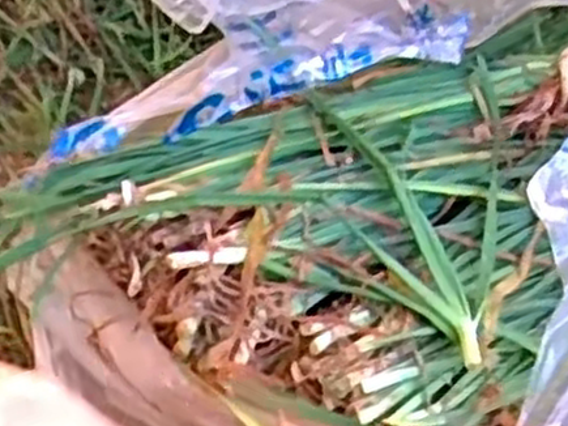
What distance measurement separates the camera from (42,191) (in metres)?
0.656

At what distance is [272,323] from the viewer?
53.7 cm

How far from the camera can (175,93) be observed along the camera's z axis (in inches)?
27.81

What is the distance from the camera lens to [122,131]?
2.238 feet

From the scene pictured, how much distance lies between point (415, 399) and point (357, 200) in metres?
0.144

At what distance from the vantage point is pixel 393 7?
2.580 feet

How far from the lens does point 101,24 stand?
1.437 meters

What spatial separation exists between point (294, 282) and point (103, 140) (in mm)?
207

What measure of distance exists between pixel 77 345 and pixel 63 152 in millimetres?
142

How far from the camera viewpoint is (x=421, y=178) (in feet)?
2.066

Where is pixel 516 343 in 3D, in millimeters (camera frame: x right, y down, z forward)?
(128, 72, 532)

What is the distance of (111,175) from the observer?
65.3cm

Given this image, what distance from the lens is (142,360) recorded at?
548 mm

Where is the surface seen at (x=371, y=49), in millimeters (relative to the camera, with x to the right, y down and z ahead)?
(60, -112, 664)

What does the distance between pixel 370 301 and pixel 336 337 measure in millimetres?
34

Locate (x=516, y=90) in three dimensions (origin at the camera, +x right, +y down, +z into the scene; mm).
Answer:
(160, -84, 657)
